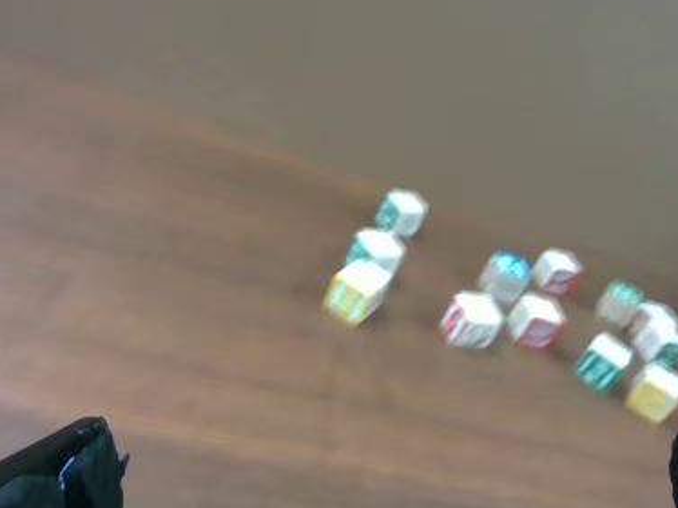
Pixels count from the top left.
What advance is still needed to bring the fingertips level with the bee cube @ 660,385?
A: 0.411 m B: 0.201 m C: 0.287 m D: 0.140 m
C
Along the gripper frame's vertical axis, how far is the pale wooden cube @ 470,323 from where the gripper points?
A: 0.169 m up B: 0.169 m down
B
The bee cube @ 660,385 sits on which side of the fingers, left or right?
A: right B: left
A
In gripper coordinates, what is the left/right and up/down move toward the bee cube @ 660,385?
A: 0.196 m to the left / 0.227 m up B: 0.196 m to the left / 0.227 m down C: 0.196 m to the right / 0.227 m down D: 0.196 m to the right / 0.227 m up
C
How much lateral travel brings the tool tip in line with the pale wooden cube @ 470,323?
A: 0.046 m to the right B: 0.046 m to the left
A
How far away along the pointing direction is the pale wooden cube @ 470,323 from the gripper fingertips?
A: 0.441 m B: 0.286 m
B
